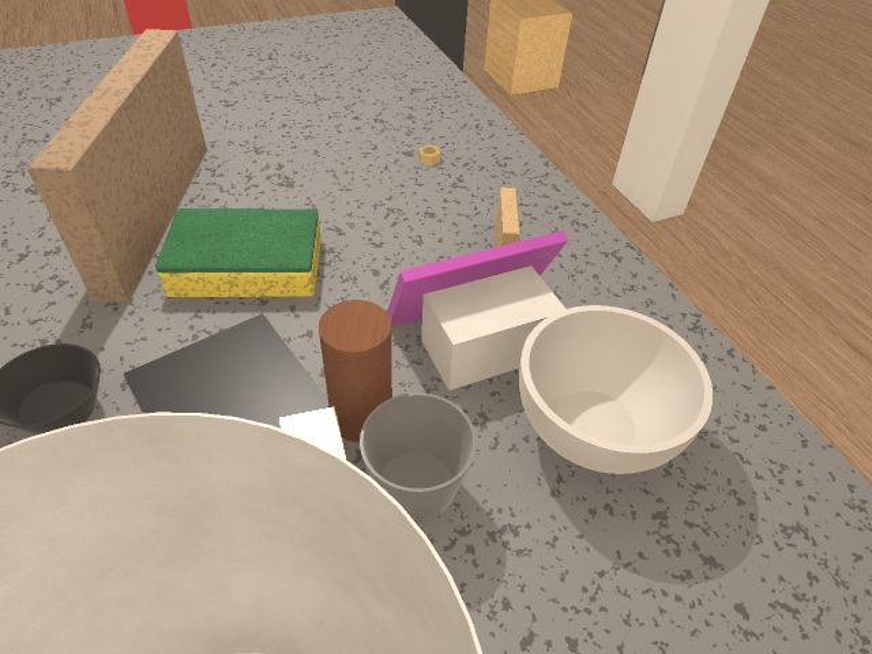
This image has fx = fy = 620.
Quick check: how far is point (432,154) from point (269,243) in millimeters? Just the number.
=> 206
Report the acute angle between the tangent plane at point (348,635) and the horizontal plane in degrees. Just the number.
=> 74
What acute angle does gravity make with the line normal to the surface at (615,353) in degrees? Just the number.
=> 62
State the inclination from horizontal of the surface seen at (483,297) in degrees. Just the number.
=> 0
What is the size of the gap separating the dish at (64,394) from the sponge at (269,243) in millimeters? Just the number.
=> 76
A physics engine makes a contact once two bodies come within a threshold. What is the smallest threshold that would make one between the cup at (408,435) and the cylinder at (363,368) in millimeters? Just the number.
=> 11
